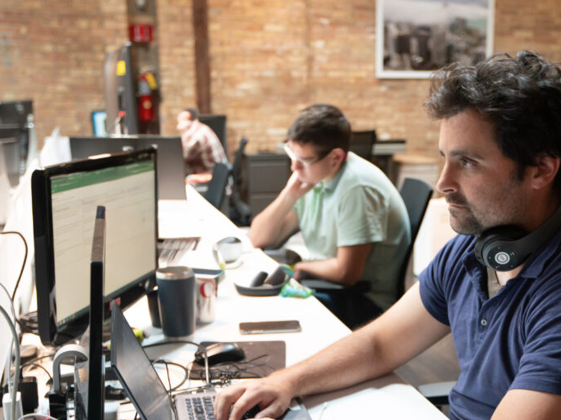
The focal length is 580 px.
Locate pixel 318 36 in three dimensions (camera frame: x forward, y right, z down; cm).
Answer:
(607, 40, -184)

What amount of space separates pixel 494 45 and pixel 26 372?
6.37 m

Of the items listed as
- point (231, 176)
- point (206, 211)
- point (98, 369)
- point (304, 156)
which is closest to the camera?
point (98, 369)

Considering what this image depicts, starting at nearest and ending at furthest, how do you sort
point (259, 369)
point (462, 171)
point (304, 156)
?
point (462, 171), point (259, 369), point (304, 156)

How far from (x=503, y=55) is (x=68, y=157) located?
274 centimetres

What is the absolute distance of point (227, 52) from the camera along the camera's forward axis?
232 inches

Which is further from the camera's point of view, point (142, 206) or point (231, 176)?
point (231, 176)

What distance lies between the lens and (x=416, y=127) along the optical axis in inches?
257

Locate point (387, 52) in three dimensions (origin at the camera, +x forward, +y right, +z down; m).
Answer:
(6.27, 1.18, -1.73)

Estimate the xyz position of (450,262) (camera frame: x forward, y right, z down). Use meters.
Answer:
(1.28, 0.39, 0.12)

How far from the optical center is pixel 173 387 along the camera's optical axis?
49.2 inches

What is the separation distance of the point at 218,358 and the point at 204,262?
0.80 metres

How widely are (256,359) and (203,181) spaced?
3123 millimetres

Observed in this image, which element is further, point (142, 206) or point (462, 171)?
point (142, 206)

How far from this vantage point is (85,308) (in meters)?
1.32

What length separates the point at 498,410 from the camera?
0.95 meters

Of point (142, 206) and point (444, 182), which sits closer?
point (444, 182)

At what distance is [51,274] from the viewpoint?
1174mm

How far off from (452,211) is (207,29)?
513 centimetres

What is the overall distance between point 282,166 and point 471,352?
15.4 feet

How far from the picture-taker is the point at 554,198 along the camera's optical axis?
1.08m

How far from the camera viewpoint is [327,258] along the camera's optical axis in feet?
7.84

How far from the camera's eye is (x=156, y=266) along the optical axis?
163cm
